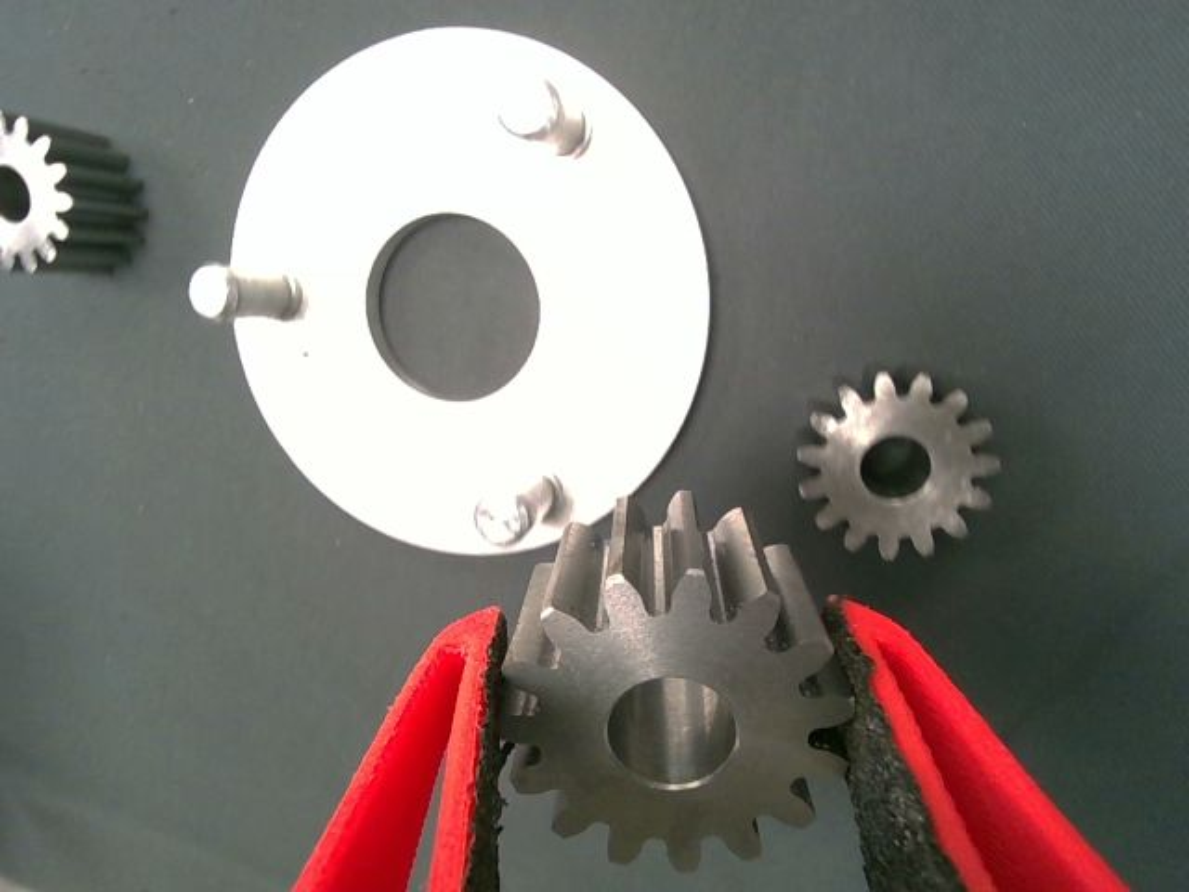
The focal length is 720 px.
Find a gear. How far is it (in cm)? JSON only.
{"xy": [645, 669], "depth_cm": 8.1}
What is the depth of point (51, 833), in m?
0.27
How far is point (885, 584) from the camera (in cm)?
18.5
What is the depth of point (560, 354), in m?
0.18
